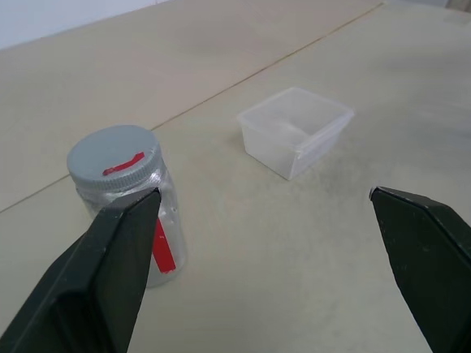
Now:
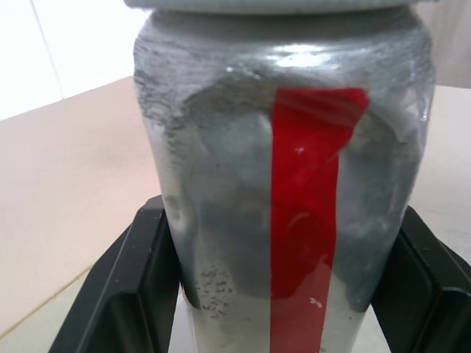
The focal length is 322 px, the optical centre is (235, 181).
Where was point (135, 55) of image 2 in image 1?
out of view
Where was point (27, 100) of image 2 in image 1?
out of view
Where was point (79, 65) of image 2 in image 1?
out of view
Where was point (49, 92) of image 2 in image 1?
out of view
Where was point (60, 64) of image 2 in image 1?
out of view
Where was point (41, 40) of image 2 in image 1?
out of view
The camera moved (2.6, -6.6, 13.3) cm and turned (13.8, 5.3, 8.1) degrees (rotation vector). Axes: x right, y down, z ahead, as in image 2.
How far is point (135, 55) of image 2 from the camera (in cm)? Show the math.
In image 1: out of view, so can't triangulate
Depth by eye ≈ 6.1 cm
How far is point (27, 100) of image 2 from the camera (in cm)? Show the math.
In image 1: out of view, so can't triangulate
Depth by eye ≈ 54.1 cm
